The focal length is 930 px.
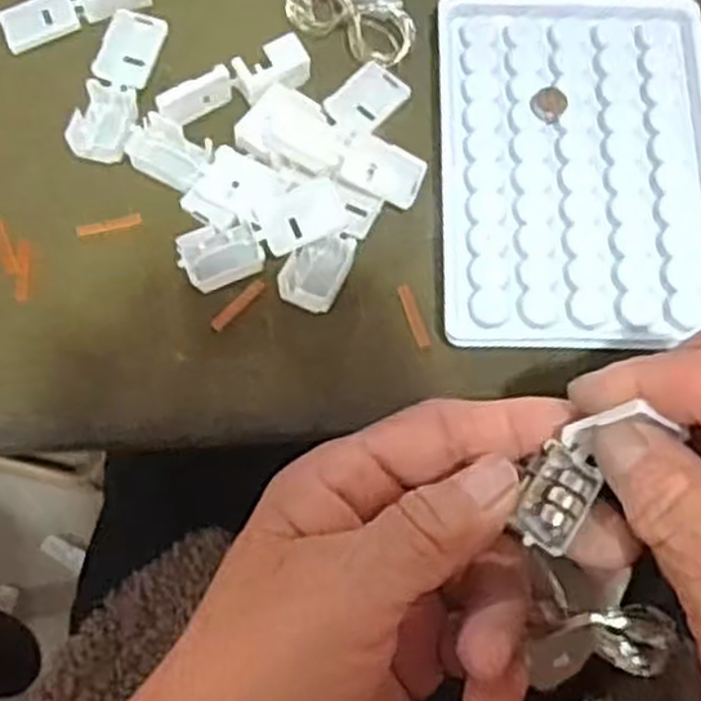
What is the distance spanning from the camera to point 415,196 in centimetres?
31.3

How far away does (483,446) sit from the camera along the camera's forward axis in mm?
260

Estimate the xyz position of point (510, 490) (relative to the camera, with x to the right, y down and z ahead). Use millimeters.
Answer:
(42, 36, 247)

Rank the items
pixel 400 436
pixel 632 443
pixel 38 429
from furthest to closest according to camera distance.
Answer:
pixel 38 429
pixel 400 436
pixel 632 443

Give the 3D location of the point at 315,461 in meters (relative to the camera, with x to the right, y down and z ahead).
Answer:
(-0.010, 0.030, 0.255)

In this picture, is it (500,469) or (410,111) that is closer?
(500,469)

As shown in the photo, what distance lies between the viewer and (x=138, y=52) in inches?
12.82

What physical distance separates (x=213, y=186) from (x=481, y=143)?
0.093m

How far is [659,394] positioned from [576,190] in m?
0.109

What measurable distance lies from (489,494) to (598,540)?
3.3cm

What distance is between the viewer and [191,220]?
0.315 m

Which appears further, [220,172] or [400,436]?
[220,172]

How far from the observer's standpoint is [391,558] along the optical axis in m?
0.232

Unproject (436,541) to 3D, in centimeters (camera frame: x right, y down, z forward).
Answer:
(2.2, 4.8, 23.7)

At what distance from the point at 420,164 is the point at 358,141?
23mm

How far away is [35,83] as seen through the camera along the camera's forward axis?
1.080 feet

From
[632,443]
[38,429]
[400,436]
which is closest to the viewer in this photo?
[632,443]

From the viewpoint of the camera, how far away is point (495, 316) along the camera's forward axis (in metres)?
0.302

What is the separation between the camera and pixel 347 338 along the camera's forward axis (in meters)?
0.307

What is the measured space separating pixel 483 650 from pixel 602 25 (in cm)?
22.1

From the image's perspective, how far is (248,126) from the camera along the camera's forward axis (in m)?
0.314

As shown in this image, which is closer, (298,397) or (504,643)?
(504,643)
